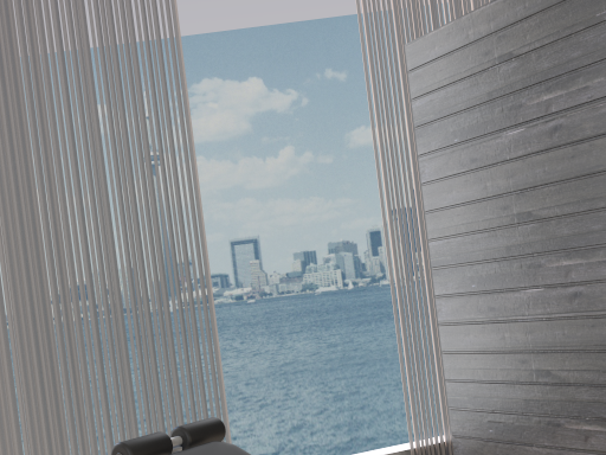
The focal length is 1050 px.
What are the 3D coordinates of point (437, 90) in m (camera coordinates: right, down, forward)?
(0.58, -0.59, 4.55)

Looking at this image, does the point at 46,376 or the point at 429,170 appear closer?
the point at 46,376

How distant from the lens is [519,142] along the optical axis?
4066 millimetres

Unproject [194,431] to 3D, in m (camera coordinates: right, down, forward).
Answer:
(-0.32, 0.61, 3.12)

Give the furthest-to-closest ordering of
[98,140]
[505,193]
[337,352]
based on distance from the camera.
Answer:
[337,352], [98,140], [505,193]

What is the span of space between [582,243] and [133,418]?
6.64 feet

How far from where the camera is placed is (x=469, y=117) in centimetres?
435

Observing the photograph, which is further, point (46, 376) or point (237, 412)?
point (237, 412)

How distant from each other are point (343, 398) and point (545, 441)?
30.0 meters

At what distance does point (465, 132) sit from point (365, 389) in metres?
29.8

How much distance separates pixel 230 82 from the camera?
34.5 m

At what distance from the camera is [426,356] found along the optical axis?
5155 mm

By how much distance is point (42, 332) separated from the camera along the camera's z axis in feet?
14.4

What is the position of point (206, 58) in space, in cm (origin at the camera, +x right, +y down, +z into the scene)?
(-309, -540, 3454)

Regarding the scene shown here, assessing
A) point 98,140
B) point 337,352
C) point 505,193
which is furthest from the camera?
point 337,352

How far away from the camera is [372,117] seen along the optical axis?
16.9 ft

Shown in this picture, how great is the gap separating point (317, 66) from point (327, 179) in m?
3.63

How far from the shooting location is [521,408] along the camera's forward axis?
4.17m

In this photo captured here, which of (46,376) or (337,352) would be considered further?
(337,352)

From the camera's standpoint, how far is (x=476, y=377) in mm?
4432

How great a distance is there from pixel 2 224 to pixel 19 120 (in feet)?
1.44

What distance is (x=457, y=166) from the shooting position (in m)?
4.44

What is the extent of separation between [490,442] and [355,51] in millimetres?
30599
